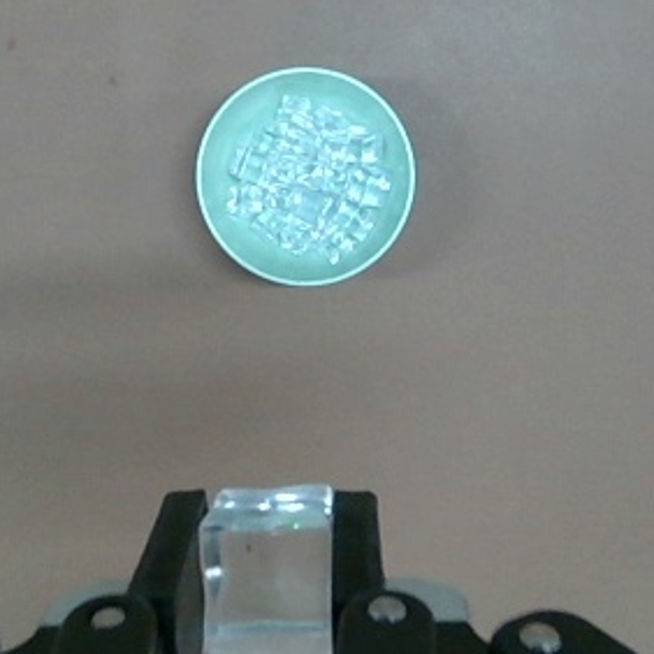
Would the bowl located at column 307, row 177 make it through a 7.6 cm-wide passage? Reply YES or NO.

NO

